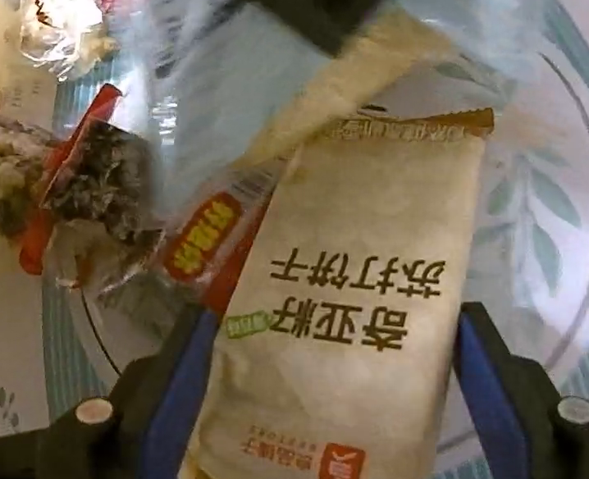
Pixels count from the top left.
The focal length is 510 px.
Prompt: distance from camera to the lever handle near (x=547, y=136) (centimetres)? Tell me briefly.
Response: I don't see a lever handle.

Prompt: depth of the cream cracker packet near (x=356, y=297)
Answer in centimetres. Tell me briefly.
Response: The depth is 11.6 centimetres.

